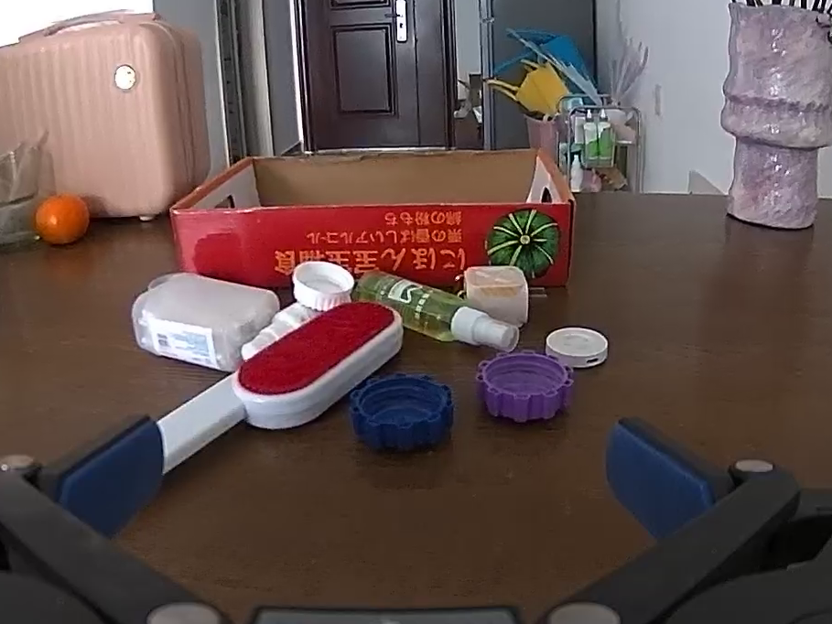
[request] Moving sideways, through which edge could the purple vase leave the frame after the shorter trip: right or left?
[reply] Right.
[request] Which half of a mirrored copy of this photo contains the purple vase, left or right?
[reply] Left.
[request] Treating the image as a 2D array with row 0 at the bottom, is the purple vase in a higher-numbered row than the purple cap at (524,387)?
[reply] Yes.
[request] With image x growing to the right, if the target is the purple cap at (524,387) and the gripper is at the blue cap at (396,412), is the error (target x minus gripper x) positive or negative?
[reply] Positive.
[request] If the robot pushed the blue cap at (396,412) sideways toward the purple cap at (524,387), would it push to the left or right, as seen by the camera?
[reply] Right.
